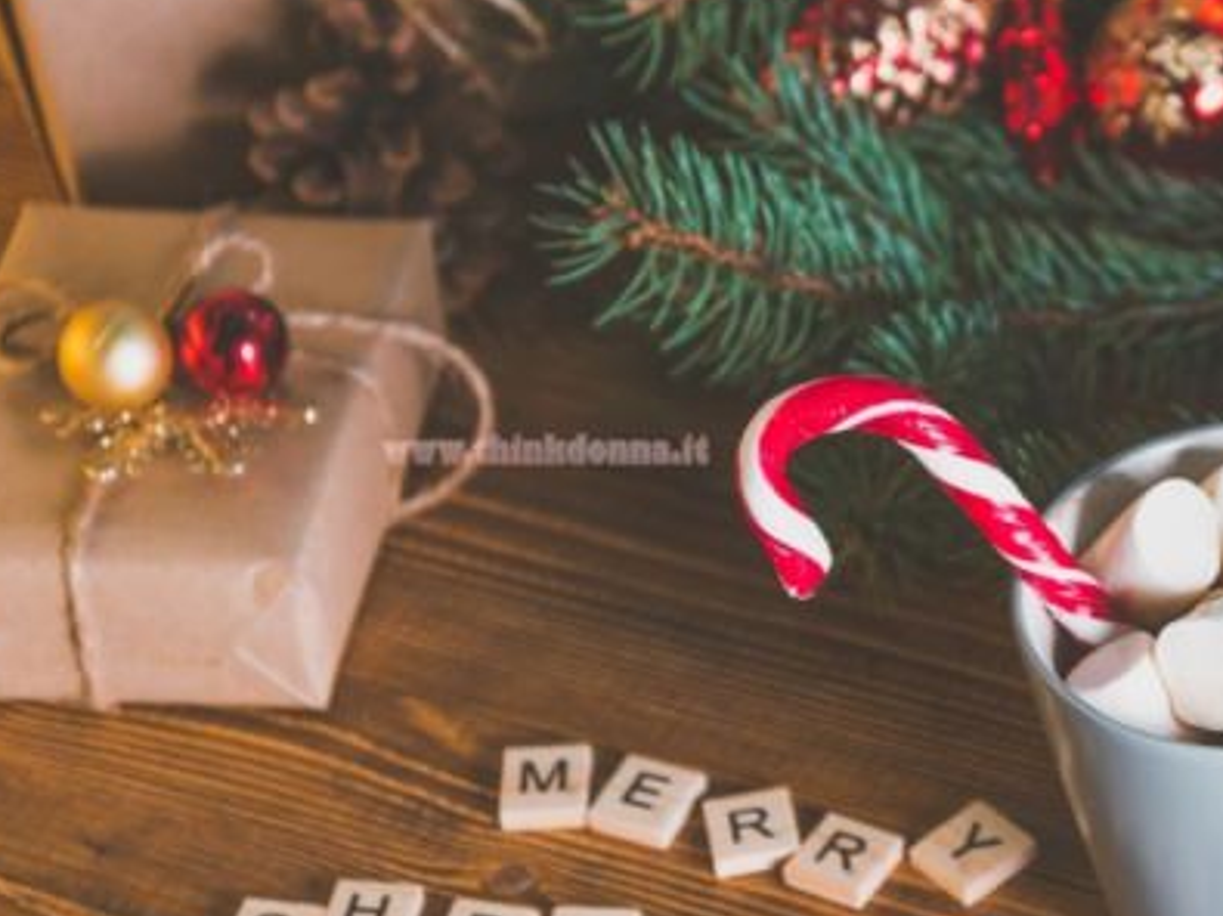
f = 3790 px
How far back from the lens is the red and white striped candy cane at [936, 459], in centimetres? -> 76.3 cm
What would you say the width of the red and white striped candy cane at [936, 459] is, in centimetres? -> 4.7 cm
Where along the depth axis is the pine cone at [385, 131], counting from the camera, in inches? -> 37.8 in
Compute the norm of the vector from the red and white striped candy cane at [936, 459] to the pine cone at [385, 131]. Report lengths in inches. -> 10.2 in
